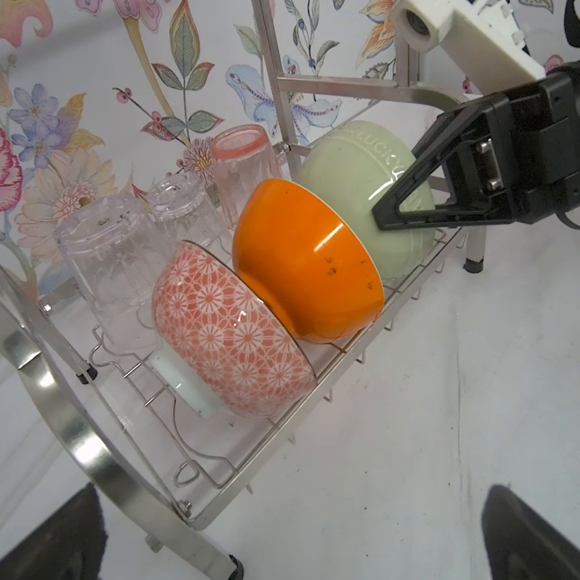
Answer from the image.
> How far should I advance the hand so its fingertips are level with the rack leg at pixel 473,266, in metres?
Roughly 0.267 metres.
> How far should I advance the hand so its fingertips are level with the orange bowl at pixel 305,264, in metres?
Roughly 0.137 metres.
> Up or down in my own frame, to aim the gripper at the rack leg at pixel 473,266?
It's down.
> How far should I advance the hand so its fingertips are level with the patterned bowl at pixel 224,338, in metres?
Roughly 0.099 metres.
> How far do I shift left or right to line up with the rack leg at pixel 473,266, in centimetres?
Just about 17.1 centimetres right.
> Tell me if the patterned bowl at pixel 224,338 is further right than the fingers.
no
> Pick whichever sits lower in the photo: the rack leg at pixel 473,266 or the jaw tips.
In the photo, the jaw tips appear lower than the rack leg at pixel 473,266.
